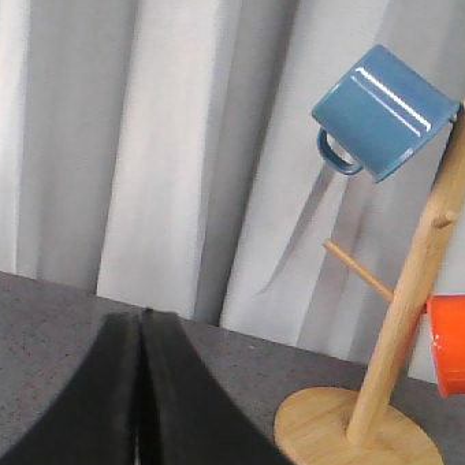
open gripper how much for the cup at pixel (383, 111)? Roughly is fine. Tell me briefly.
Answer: Around 66mm, I'd say.
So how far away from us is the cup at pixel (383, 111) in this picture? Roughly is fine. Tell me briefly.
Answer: Maybe 428mm.
